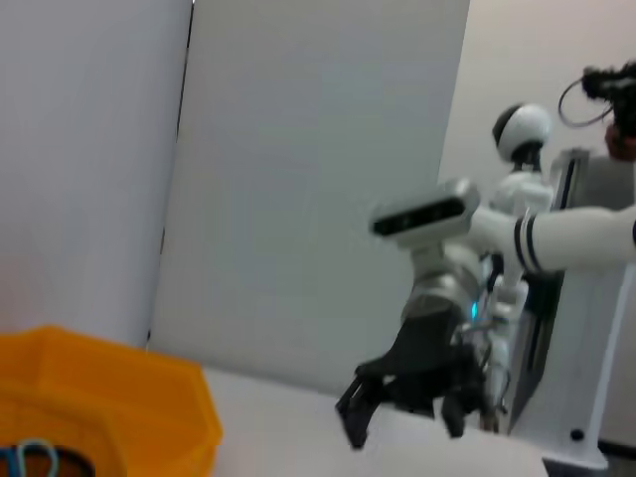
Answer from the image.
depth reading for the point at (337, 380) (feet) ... 3
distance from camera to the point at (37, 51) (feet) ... 2
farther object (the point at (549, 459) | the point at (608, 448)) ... point at (608, 448)
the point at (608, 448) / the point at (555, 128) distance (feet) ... 5
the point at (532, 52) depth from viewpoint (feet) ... 9
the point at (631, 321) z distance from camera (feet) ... 9
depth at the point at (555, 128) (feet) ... 9
